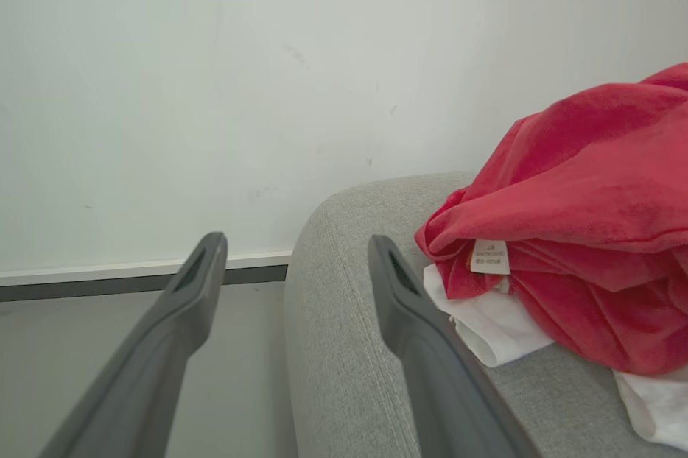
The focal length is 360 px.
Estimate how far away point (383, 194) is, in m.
0.351
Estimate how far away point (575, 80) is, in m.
0.574
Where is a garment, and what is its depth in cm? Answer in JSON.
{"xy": [622, 188], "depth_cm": 12.4}
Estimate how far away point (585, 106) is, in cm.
16.7
